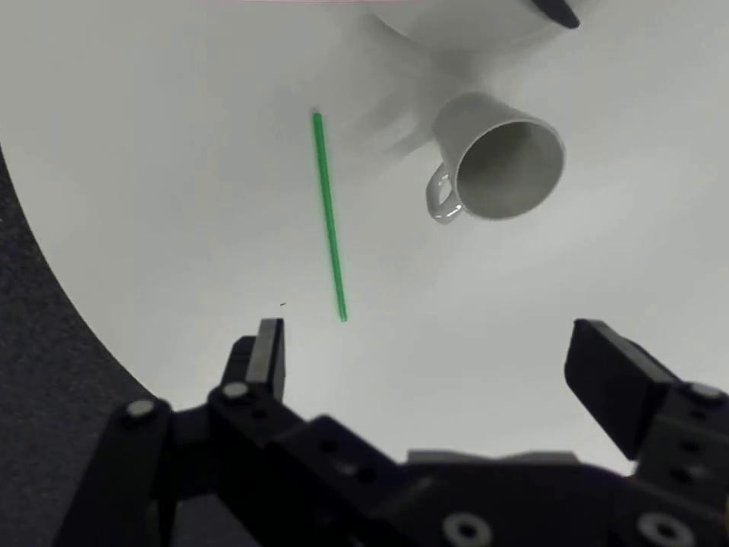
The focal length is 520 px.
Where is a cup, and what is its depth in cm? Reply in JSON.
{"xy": [502, 149], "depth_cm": 47.0}
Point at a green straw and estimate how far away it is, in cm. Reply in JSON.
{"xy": [317, 116], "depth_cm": 47.5}
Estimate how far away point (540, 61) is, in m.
0.459
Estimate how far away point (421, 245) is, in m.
0.567
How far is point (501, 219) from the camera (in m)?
0.426
